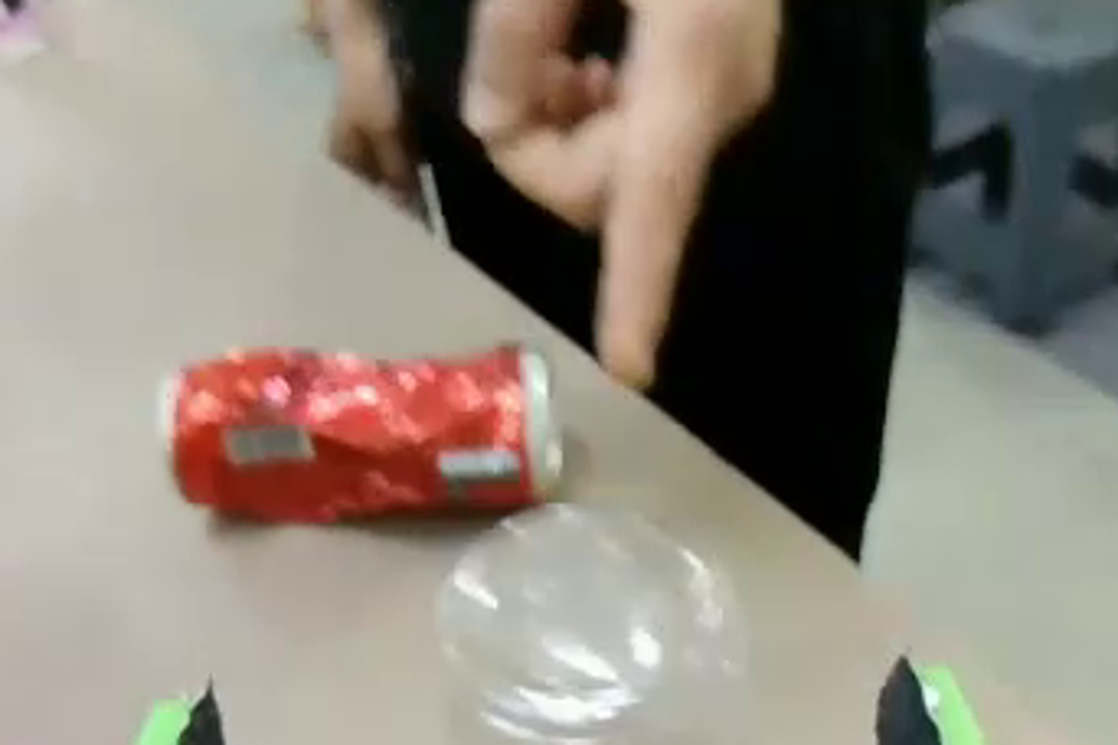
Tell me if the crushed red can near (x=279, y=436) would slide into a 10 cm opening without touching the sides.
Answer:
Yes
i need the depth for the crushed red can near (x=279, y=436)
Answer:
14.9 in
